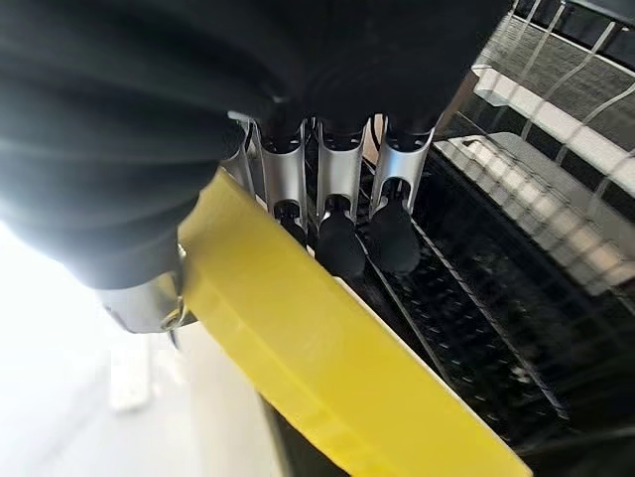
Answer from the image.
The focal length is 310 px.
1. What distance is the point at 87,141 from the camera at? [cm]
Approximately 4.3 cm
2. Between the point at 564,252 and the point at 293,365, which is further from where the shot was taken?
The point at 564,252
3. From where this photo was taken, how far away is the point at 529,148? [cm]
Approximately 51.7 cm
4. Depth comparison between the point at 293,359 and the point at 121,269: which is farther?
The point at 293,359
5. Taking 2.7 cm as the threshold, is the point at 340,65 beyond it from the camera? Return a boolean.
True
